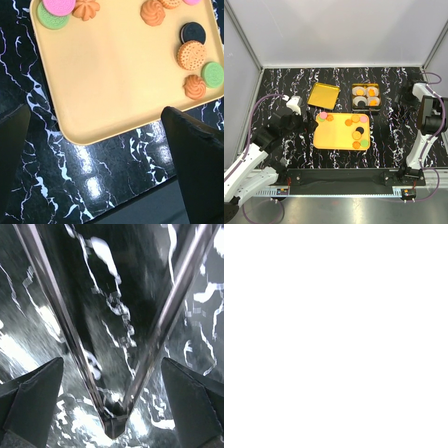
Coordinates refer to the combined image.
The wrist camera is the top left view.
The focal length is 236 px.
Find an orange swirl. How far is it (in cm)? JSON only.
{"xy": [86, 5], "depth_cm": 33.1}
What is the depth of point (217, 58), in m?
0.413
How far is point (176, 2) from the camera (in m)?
0.382
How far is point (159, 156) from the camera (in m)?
0.367
